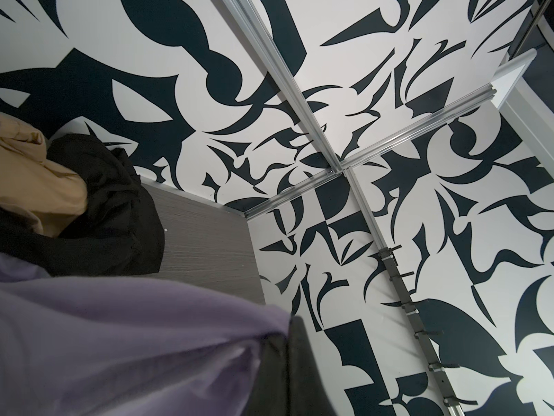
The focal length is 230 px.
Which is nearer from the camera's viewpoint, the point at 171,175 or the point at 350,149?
the point at 171,175

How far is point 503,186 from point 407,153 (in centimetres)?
28.1

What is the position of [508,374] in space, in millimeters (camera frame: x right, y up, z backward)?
(600, -405, -598)

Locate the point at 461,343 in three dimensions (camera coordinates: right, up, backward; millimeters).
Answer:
(518, -356, -649)

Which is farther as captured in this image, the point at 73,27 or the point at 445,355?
the point at 445,355

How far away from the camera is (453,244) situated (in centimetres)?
69.7

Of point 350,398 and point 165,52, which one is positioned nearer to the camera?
point 165,52

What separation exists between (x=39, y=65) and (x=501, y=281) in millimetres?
1080

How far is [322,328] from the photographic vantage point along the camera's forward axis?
81.6 cm

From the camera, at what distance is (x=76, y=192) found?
13.44 inches

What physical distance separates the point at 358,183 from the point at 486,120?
17.29 inches

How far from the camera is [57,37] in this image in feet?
1.03

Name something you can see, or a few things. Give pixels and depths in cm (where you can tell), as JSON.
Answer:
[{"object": "lavender fabric", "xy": [106, 342]}, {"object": "tan garment", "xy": [34, 180], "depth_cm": 30.2}]

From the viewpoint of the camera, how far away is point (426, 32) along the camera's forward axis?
1.542ft

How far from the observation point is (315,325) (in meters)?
0.83

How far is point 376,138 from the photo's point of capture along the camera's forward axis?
2.642ft

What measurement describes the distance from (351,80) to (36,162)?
58.6 cm

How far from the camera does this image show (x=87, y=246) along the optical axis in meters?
0.33
